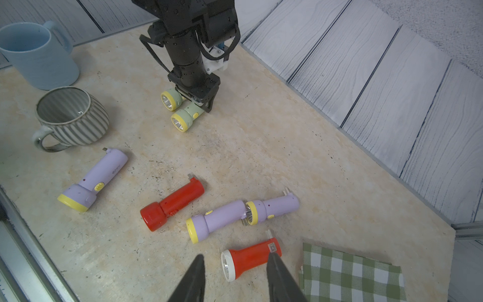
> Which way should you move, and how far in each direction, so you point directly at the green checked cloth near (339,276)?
right 8.0 in; down 10.3 in
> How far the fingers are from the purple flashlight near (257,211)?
9.9 in
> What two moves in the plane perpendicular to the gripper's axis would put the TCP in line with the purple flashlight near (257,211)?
right 1.4 in; down 5.9 in
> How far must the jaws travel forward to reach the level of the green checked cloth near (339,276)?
5.9 in
